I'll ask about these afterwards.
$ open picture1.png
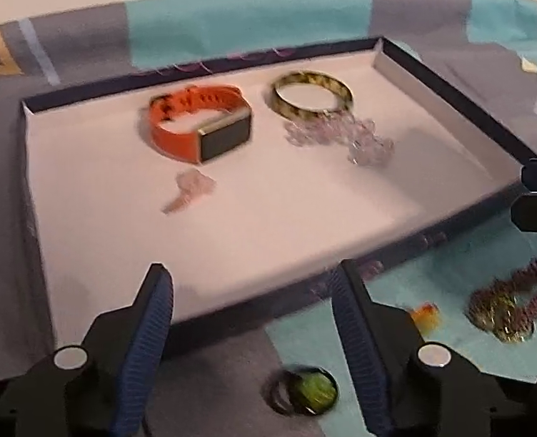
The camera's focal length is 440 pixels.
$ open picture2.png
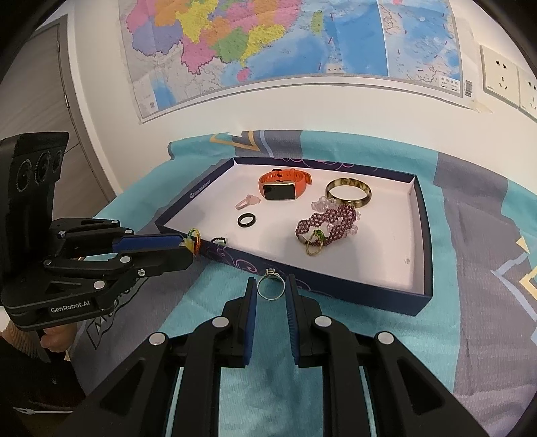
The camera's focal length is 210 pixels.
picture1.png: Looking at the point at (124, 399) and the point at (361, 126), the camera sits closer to the point at (124, 399).
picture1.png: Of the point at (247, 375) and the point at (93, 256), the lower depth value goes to the point at (247, 375).
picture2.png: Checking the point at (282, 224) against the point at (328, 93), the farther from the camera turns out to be the point at (328, 93).
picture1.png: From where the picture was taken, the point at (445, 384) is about 7.2 cm away.
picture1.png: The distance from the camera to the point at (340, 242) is 23.1 cm.
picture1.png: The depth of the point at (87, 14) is 31.5 cm.
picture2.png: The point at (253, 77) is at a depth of 32.6 cm.
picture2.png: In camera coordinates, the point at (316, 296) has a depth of 16.2 cm.
